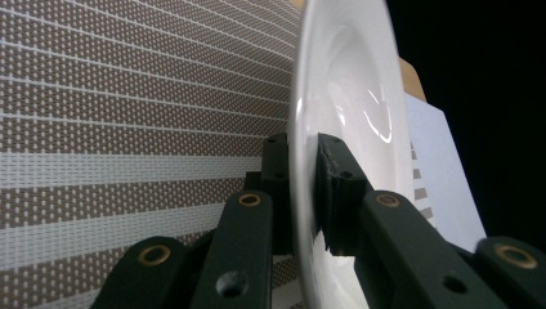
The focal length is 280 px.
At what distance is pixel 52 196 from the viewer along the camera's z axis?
0.291ft

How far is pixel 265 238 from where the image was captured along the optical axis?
0.06 metres

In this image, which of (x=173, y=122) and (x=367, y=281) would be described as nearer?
(x=367, y=281)

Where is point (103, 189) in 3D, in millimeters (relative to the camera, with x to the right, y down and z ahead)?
(-61, 13, 99)

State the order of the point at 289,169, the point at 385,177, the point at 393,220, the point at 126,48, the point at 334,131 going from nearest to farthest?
1. the point at 393,220
2. the point at 289,169
3. the point at 126,48
4. the point at 334,131
5. the point at 385,177

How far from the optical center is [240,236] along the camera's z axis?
0.06 m

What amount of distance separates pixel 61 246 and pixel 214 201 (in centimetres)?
5.8

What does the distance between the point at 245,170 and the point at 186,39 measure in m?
0.07

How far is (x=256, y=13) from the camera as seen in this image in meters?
0.20

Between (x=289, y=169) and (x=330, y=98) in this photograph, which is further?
(x=330, y=98)

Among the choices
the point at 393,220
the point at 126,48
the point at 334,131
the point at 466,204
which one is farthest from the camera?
the point at 466,204

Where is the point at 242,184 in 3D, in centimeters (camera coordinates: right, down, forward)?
(-1.5, 1.5, 14.3)

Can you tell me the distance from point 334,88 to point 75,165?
15.1cm

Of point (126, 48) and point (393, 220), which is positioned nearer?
point (393, 220)

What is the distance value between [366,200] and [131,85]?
0.10 metres

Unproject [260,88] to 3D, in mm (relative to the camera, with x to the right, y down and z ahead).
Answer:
(-8, -42, 176)

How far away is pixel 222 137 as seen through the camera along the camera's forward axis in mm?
143

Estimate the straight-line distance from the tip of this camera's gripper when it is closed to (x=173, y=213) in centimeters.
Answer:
5.5

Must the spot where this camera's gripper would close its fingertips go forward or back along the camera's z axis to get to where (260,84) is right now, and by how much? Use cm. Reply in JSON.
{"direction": "forward", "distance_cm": 6.5}

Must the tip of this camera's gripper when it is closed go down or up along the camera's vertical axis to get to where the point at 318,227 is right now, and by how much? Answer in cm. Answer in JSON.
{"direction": "down", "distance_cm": 2.1}

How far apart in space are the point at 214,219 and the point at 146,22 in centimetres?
9.8

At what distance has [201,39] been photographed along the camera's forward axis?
153 millimetres

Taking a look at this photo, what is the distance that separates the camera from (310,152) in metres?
0.09

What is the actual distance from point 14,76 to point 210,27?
0.322 feet

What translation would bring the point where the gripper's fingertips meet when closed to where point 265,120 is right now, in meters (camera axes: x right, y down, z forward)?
(-0.014, -0.023, 0.058)

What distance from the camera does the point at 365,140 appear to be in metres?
0.20

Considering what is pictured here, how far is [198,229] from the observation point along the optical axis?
0.12 m
